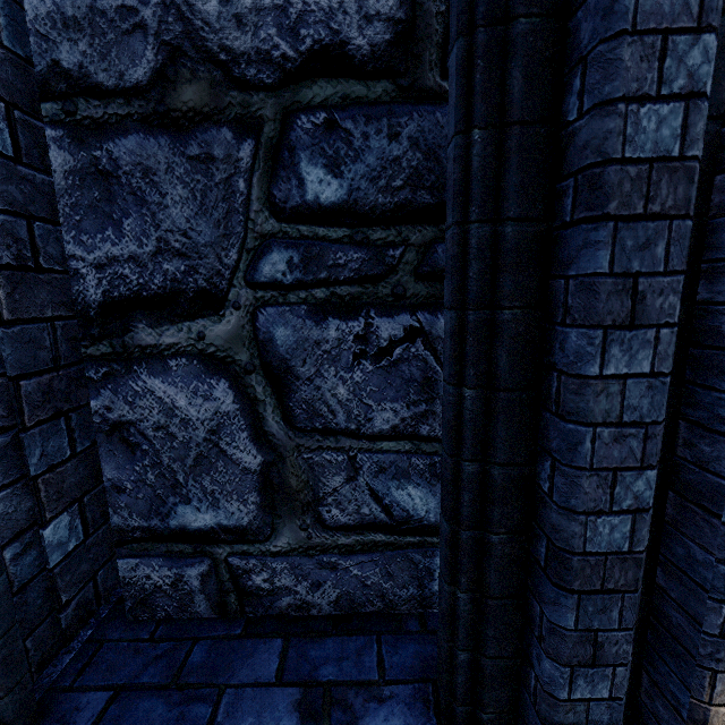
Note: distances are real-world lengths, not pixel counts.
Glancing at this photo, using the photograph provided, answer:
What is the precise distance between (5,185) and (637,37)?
1810mm

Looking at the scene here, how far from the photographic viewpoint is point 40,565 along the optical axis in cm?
135

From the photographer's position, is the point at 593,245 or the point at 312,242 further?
the point at 312,242

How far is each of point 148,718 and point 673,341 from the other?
1.88 m

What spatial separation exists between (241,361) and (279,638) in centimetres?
114

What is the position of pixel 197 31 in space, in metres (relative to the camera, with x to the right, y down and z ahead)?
(-0.53, -1.07, 1.17)

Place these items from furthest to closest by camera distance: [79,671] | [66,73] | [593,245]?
[79,671] → [66,73] → [593,245]

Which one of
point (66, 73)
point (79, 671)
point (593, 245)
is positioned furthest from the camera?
point (79, 671)

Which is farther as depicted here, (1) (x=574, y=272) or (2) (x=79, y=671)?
(2) (x=79, y=671)

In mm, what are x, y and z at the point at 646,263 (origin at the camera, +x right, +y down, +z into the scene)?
(556, -194, 710)

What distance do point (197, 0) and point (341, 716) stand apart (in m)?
2.37

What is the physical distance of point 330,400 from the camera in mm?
1402

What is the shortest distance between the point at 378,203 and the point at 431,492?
3.70ft

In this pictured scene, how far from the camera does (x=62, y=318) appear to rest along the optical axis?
1.47 meters

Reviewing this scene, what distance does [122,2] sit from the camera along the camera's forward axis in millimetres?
1153

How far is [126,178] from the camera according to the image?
1249 millimetres

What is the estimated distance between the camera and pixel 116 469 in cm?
145

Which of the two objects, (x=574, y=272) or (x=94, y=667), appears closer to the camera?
(x=574, y=272)

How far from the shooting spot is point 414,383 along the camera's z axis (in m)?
1.39

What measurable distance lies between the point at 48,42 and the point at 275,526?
1.86 metres

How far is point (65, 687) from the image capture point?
4.29ft

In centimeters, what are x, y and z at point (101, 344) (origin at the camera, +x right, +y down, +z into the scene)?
(-98, -7, 135)

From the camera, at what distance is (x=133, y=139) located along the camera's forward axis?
123 centimetres
